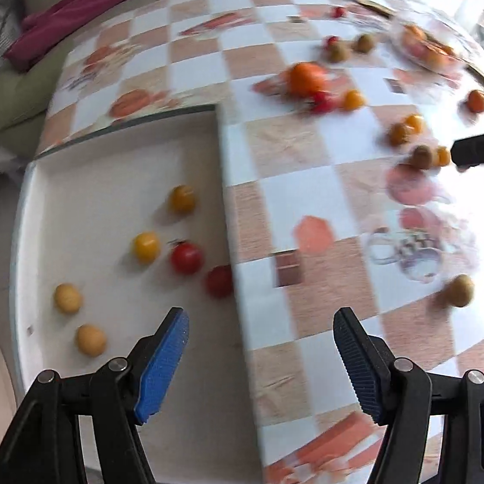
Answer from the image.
Question: Of the two upright gridlines in a rule-of-thirds overlay, which one, left or right, is closer to the white tray @ <101, 190>?
Answer: left

Question: To push the white tray @ <101, 190> out of the shot without it ever being centred, should the camera turn left or right?
Answer: right

